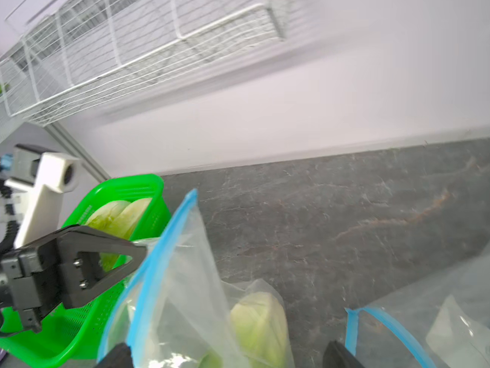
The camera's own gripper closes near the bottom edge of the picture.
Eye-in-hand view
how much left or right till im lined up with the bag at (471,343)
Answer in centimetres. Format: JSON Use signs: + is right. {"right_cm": 26.0}
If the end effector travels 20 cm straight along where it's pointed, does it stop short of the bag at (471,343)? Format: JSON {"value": false}
